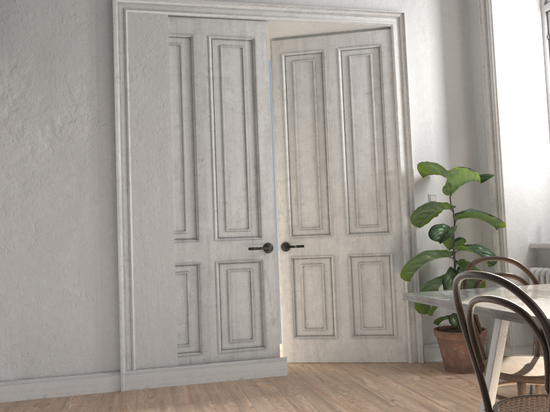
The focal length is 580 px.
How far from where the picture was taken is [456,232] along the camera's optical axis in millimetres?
4876

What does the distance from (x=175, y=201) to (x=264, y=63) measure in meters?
1.32

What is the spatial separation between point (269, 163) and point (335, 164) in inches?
25.6

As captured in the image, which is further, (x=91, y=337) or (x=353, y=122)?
(x=353, y=122)

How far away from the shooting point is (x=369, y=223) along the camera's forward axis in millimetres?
4846

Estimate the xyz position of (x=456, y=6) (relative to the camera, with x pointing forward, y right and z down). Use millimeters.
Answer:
(5031, 1591, -1750)

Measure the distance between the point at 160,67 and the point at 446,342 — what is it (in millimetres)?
3000

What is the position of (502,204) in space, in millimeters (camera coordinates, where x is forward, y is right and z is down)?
(4593, 1821, -15)

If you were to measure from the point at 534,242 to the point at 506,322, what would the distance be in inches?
106

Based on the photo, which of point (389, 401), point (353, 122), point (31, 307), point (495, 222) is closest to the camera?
point (389, 401)

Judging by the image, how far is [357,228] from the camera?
16.0 feet

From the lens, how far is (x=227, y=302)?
444cm

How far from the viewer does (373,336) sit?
4780 mm

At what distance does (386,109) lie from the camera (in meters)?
4.85

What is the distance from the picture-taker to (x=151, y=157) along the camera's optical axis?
435 centimetres

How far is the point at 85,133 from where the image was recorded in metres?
4.26

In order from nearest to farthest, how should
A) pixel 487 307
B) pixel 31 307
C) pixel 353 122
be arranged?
pixel 487 307 < pixel 31 307 < pixel 353 122

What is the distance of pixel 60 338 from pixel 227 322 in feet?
3.98

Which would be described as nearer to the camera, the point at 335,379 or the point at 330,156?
the point at 335,379

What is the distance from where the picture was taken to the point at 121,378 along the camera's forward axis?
4144 millimetres

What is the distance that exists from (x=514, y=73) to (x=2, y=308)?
4312 millimetres

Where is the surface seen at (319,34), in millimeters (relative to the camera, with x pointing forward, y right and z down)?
(5016, 385, -1500)

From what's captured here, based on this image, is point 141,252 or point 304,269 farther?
point 304,269
